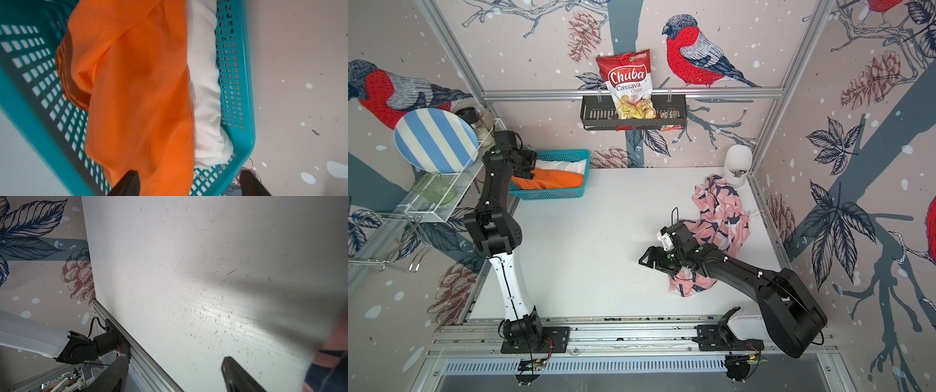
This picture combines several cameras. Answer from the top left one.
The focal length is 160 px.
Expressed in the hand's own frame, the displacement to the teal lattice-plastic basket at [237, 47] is 70 millimeters to the right, 30 millimeters up and 181 millimeters forward.
